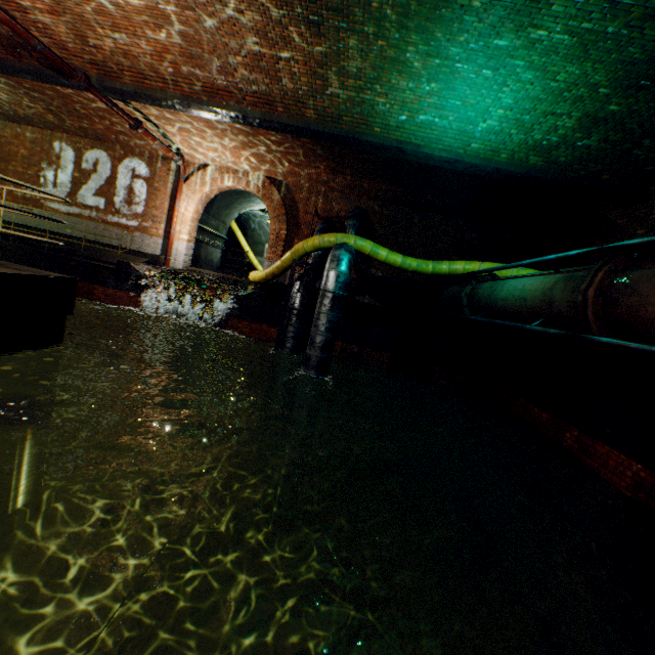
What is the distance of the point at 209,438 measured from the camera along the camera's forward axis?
10.5m

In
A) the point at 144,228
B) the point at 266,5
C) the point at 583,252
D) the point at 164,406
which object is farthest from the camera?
the point at 144,228

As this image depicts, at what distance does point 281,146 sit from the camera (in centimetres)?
1003

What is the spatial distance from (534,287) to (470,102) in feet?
11.9

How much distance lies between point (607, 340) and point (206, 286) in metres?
13.2

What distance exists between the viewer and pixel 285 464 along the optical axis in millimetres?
7930

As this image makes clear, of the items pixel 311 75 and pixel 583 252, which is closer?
pixel 583 252

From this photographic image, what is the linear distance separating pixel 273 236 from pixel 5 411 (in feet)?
30.7

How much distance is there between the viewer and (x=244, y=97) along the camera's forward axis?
7203mm

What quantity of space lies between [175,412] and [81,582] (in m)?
5.59

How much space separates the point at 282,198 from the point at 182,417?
864cm

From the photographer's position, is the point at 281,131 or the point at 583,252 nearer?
the point at 583,252

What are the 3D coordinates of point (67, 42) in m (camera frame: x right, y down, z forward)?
(-5.44, -5.95, 6.84)

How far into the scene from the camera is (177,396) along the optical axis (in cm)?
1127

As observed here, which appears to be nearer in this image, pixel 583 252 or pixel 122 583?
pixel 583 252

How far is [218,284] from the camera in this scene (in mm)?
13172

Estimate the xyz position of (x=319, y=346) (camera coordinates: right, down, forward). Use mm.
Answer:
(-176, 435, 7527)

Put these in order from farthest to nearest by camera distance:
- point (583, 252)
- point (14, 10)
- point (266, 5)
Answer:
point (14, 10), point (266, 5), point (583, 252)

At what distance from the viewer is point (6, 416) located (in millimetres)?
5301

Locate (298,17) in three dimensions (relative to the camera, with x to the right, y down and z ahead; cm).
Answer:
(-45, -478, 505)

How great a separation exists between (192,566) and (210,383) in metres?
5.35

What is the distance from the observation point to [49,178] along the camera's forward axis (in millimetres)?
12930

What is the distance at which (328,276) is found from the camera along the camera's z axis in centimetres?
746
